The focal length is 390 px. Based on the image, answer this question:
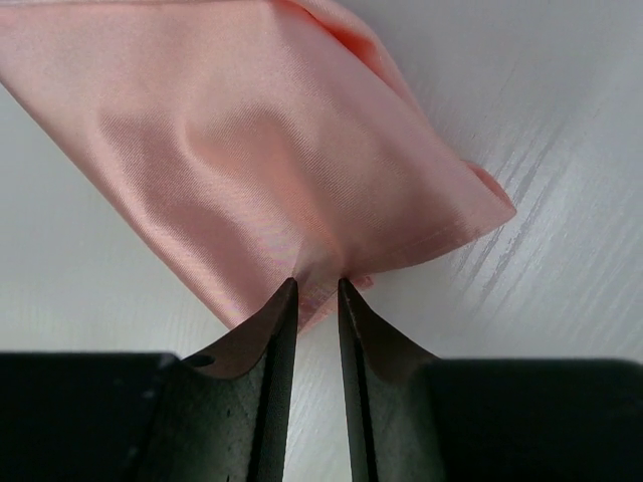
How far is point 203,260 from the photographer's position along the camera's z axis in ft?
0.504

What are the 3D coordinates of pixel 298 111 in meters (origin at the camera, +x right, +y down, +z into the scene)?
(-0.008, -0.042, 0.128)

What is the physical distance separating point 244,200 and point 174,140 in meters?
0.034

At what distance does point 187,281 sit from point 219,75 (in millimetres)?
80

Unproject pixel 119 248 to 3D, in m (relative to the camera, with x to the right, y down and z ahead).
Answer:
(-0.091, 0.004, 0.175)

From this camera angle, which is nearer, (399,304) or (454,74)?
(454,74)

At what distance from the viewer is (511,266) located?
14.0 cm

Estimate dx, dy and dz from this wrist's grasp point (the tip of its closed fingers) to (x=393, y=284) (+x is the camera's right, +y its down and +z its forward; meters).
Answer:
(0.030, -0.001, 0.002)

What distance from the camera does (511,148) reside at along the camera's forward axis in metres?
0.128

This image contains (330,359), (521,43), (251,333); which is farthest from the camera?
(330,359)

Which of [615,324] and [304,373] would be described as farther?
[304,373]

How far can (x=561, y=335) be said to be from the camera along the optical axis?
0.143 meters

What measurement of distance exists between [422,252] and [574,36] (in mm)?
80

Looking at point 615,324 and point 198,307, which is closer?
point 615,324

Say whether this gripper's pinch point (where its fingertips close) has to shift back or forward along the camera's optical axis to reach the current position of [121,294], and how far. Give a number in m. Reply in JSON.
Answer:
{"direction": "forward", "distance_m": 0.034}

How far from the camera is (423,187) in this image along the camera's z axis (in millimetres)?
128

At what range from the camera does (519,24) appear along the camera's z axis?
117mm

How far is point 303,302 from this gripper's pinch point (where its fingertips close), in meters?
0.009

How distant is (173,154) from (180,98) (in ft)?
0.065

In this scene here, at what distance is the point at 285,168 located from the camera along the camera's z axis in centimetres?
13.5

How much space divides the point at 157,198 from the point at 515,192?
5.10 inches

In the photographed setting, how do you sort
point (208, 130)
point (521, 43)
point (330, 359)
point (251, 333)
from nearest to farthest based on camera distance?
point (251, 333), point (521, 43), point (208, 130), point (330, 359)

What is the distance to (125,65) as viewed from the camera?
139 millimetres

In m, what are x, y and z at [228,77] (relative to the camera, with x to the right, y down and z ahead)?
(-0.032, -0.055, 0.132)

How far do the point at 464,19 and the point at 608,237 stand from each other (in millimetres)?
85

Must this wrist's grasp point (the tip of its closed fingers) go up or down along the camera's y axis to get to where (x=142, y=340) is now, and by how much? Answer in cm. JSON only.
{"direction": "down", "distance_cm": 3.1}

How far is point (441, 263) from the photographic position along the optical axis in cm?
14.5
